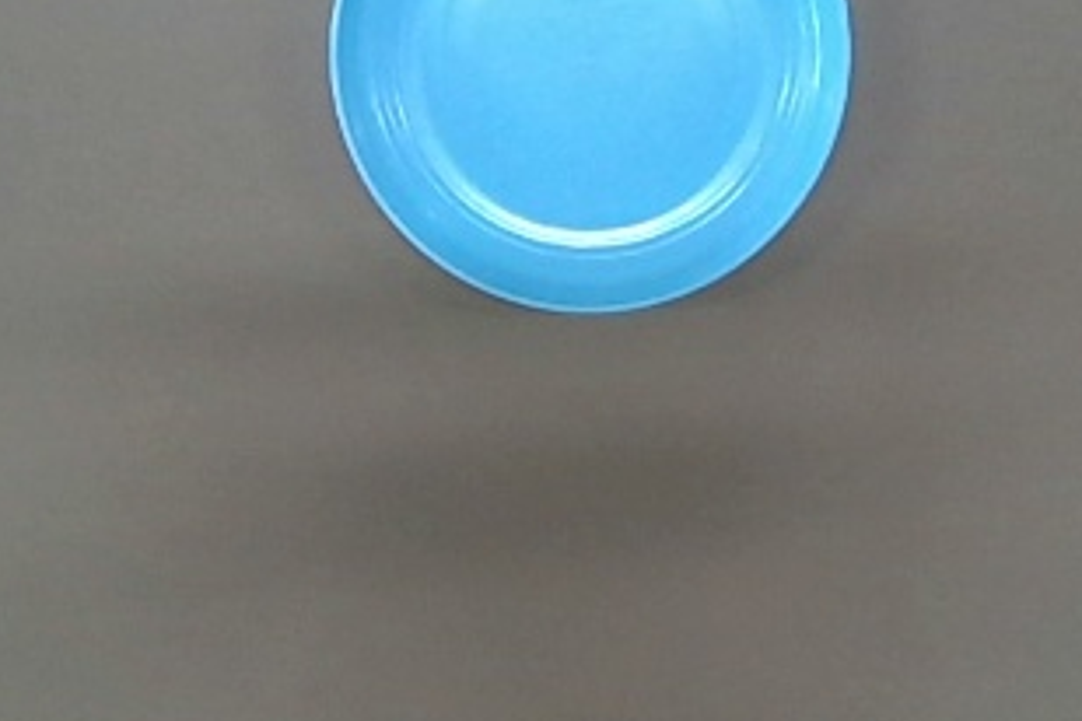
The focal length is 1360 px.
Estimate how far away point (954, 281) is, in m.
0.554
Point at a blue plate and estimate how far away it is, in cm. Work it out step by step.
Pixel: (590, 33)
Opposite edges: (334, 50), (849, 50)
Apparent span = 849 − 334 = 515 px
Actual span ≈ 19.5 cm
Distance = focal length × actual span / apparent span = 1360 × 19.5 / 515 = 51.5 cm
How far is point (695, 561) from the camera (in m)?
0.578
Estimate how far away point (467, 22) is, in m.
0.526
